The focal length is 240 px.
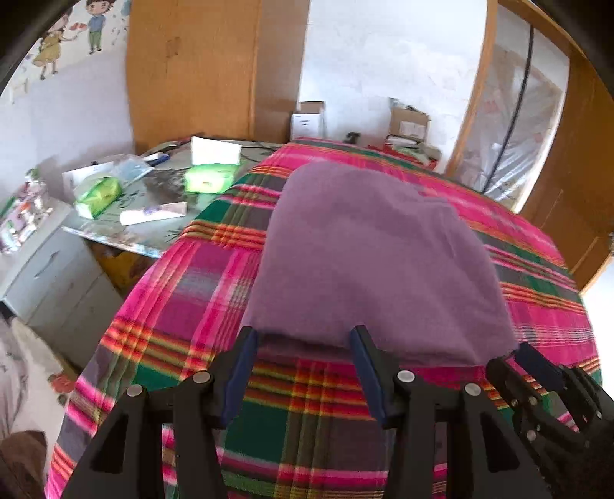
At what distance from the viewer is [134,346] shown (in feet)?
0.44

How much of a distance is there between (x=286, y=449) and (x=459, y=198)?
464 millimetres

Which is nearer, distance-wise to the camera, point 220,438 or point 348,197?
point 220,438

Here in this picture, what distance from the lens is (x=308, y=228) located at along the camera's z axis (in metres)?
0.16

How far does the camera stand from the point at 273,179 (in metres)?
0.30

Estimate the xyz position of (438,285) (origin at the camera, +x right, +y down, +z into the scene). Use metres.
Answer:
(0.098, 0.013, 0.151)

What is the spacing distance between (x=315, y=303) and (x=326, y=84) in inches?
55.10

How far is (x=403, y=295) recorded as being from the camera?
136mm

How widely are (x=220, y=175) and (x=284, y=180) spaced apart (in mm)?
239

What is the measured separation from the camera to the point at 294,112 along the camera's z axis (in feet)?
3.72

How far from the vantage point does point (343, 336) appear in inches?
4.52

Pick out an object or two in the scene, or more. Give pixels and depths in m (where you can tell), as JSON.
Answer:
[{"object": "wooden wardrobe", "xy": [200, 65]}, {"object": "cluttered glass-topped side table", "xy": [127, 215]}, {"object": "plaid bed cover", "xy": [299, 415], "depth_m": 0.125}, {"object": "purple garment", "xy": [368, 261], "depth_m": 0.147}]

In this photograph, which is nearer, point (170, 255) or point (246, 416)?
point (246, 416)

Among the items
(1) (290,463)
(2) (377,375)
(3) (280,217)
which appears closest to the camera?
(2) (377,375)

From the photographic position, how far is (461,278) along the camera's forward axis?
0.16 meters

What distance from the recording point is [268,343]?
12.3 centimetres

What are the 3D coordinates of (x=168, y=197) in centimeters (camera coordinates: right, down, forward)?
(-33.0, -17.2, 48.3)

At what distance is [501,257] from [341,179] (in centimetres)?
27.3
